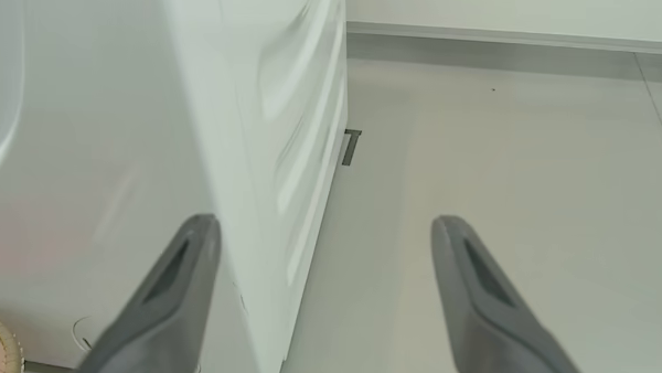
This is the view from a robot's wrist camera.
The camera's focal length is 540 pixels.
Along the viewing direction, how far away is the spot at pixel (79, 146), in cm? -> 29.5cm
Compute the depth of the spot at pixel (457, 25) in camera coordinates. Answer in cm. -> 85.9cm
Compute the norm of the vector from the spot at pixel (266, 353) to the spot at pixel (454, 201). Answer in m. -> 0.366m
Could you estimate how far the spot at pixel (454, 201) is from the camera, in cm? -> 71.7cm
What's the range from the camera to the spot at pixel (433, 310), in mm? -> 591mm
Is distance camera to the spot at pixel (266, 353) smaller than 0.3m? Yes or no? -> no
